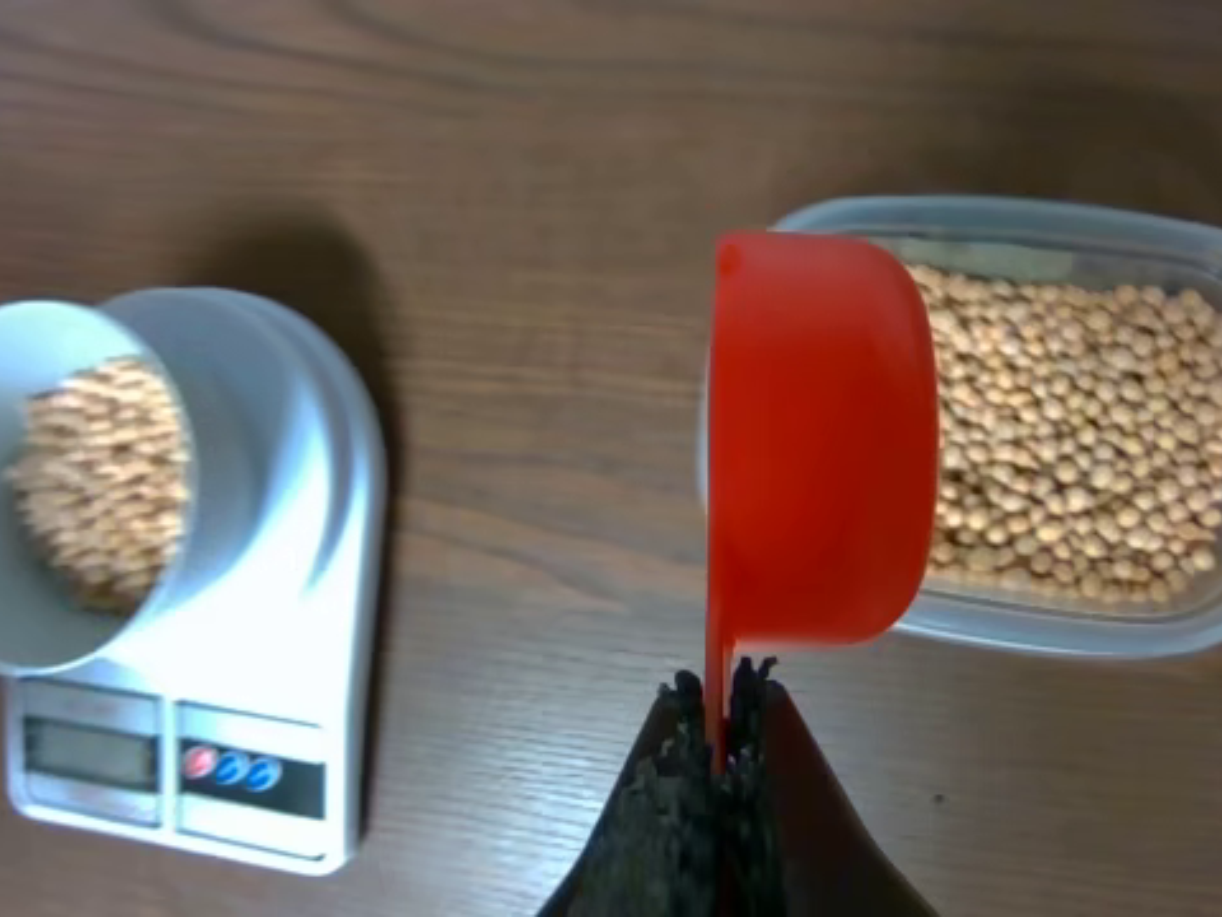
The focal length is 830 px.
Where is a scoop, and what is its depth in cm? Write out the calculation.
Location: (821, 495)
Edges: (707, 497), (931, 499)
Span in pixels = sqrt((931 - 707)^2 + (499 - 497)^2) = 224 px
Real span ≈ 2.6 cm
Distance from the camera = focal length * real span / span in pixels = 830 * 2.6 / 224 = 9.6 cm
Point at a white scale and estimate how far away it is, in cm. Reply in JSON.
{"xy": [187, 742], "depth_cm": 32.2}
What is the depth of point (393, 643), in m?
0.329
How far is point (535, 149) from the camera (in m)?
0.325
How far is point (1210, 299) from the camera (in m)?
0.228
